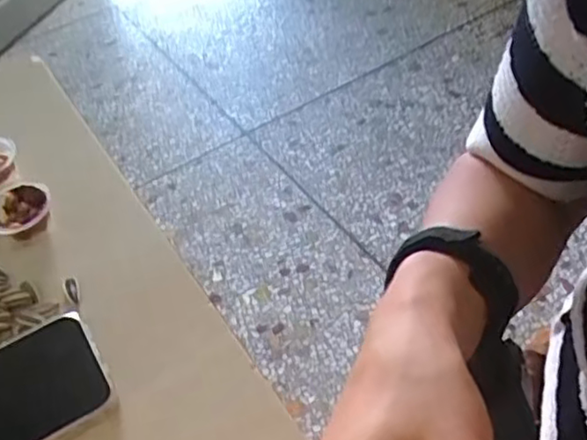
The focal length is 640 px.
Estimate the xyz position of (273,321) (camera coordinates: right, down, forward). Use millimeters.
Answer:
(-37, 185, 1166)

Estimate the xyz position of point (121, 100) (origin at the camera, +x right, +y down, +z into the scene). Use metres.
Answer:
(-0.424, -0.295, 1.585)

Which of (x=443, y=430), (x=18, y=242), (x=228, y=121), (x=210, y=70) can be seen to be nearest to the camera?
(x=443, y=430)

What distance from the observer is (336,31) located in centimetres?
190.2

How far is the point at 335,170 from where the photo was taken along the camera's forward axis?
1436 mm

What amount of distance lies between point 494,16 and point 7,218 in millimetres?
1711

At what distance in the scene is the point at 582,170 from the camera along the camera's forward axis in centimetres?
34.3

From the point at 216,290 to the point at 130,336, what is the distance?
0.86 metres

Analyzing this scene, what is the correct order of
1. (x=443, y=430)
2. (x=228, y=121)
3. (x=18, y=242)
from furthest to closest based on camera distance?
(x=228, y=121)
(x=18, y=242)
(x=443, y=430)

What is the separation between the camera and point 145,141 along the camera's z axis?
148.3 cm

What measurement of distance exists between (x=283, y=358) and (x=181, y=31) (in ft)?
3.82

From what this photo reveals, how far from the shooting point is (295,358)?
3.656 feet

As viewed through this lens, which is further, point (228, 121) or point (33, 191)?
point (228, 121)

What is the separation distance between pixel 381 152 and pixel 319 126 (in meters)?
0.19

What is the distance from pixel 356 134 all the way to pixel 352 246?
0.36 meters

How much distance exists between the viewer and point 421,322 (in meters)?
0.24

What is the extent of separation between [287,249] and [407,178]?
327 millimetres

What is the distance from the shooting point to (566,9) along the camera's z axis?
28.2cm

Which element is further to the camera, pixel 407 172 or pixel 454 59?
pixel 454 59

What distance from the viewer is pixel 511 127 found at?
34.2cm

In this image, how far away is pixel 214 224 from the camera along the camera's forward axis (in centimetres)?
133.4

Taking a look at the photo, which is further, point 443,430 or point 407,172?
point 407,172

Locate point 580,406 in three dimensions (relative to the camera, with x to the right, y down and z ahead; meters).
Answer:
(0.189, 0.123, 0.420)
